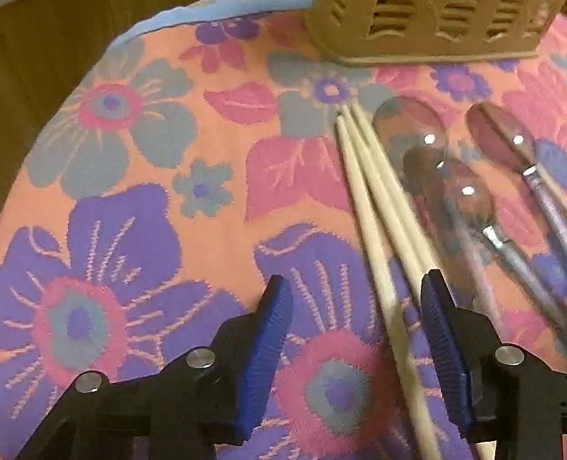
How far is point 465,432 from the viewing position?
0.07 metres

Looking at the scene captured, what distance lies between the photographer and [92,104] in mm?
178

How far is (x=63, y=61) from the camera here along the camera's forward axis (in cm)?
33.5

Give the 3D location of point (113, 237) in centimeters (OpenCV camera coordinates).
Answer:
(-6.8, 0.4, 14.4)

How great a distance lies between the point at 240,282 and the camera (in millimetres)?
138

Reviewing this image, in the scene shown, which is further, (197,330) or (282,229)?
(282,229)

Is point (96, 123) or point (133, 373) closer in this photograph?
point (133, 373)

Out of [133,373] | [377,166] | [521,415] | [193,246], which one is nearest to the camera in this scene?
[521,415]

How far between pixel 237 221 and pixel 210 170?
28 mm

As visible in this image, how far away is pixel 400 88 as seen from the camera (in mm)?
197

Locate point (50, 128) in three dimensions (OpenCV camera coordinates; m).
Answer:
(-0.125, -0.048, 0.171)

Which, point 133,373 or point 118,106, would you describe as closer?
point 133,373

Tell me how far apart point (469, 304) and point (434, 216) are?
0.04 meters

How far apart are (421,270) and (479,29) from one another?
16.7cm

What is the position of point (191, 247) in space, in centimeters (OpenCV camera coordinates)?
(-3.5, 0.7, 14.4)

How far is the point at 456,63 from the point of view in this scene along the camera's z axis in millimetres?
214

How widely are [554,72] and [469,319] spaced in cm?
25.4

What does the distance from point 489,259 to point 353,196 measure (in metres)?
0.06

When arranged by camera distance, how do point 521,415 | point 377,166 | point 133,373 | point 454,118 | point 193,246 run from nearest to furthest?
1. point 521,415
2. point 133,373
3. point 193,246
4. point 377,166
5. point 454,118

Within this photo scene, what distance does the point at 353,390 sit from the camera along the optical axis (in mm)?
119

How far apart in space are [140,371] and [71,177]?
9.1 centimetres

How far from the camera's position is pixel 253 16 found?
8.90 inches

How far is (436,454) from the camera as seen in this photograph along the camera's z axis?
10.6 centimetres
